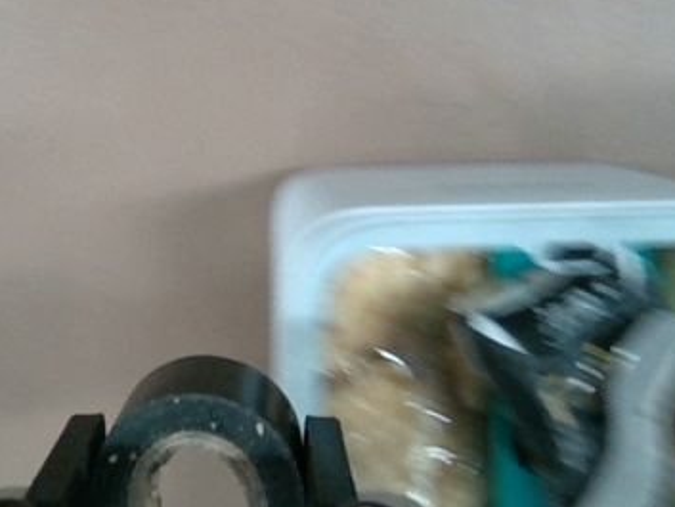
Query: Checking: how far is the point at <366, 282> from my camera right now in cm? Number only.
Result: 20.8
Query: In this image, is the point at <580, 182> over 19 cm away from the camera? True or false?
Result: True
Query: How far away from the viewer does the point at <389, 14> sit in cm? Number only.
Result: 28.8
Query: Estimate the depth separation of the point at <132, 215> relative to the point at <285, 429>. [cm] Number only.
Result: 15.0
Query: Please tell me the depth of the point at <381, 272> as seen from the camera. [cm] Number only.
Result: 20.9
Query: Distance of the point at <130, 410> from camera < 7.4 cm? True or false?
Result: False
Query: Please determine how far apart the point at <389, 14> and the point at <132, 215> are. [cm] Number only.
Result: 12.9
